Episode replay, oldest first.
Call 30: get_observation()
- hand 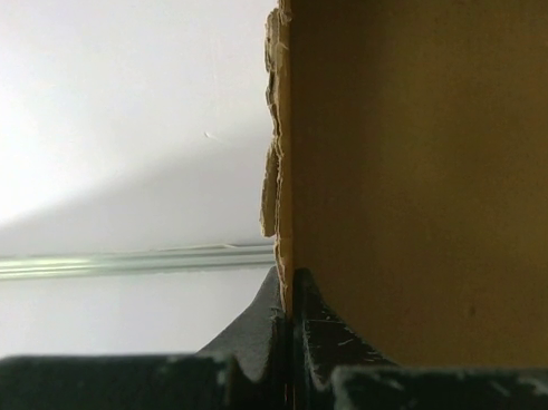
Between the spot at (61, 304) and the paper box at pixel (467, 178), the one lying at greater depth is the spot at (61, 304).
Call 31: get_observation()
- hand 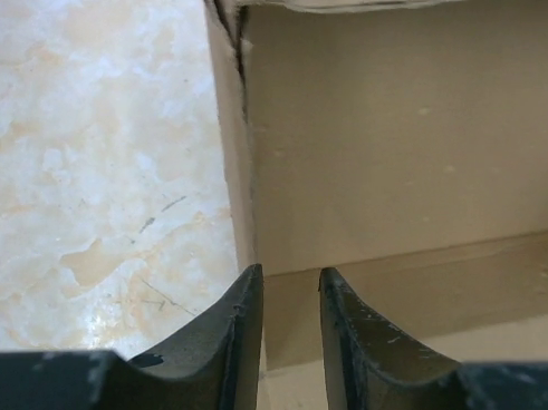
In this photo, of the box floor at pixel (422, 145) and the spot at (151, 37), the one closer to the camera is the box floor at pixel (422, 145).
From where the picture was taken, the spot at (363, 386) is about 64 millimetres away.
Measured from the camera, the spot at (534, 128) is 211 millimetres away.
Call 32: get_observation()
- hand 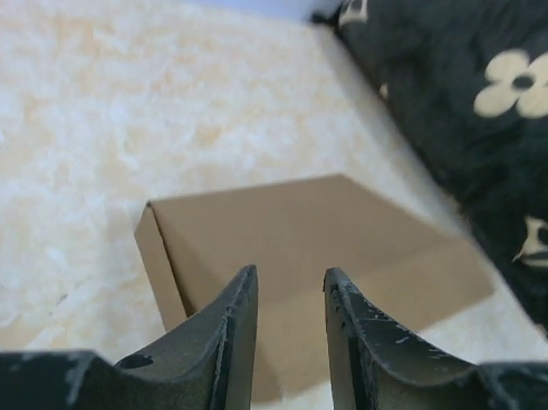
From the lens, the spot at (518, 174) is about 585 millimetres away.
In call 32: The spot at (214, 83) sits 619 millimetres from the camera.
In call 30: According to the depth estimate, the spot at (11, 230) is 785 millimetres from the camera.
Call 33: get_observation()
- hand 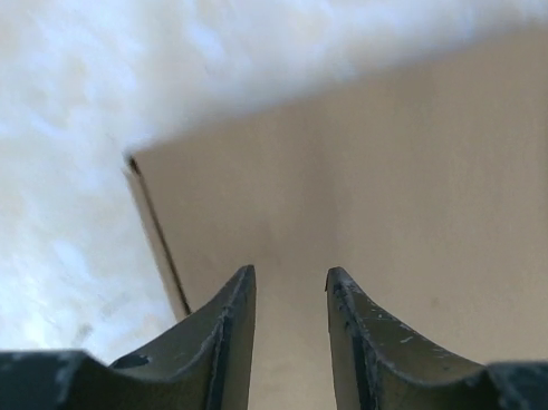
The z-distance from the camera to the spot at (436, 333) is 210 millimetres.
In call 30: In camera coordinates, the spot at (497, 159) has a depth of 167 millimetres.
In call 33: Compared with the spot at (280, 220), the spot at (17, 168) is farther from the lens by 34 millimetres.
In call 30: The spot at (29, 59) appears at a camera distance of 585 millimetres.
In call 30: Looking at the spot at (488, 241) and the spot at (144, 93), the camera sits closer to the spot at (488, 241).
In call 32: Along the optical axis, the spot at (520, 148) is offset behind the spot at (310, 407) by 129 millimetres.
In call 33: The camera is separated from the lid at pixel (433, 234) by 207 millimetres.
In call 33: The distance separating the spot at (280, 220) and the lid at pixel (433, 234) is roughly 75 millimetres.
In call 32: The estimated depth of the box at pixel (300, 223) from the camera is 428 millimetres.
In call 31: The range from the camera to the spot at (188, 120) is 314 millimetres.
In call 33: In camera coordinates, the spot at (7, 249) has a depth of 230 millimetres.
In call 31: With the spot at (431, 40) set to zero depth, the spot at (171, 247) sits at 137 millimetres.
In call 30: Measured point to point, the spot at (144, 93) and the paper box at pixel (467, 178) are 546 millimetres apart.
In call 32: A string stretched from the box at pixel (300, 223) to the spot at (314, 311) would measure 125 millimetres.
